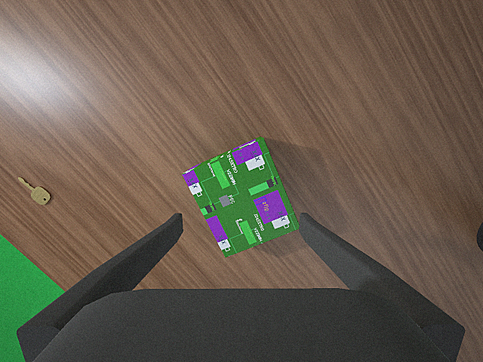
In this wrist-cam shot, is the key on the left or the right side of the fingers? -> Left for the key.
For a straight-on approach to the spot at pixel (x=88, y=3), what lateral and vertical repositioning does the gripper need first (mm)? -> Move the gripper 203 millimeters to the left and 234 millimeters up.
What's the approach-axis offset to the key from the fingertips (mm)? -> It's 177 millimeters.
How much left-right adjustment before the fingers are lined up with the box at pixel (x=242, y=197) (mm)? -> 2 millimeters to the right, more or less.
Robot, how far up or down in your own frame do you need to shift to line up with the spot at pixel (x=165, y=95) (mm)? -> 119 millimeters up in the wrist view.
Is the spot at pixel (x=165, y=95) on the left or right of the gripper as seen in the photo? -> Pretty sure it's left.
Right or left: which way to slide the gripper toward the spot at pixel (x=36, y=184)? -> For the spot at pixel (x=36, y=184), it's left.
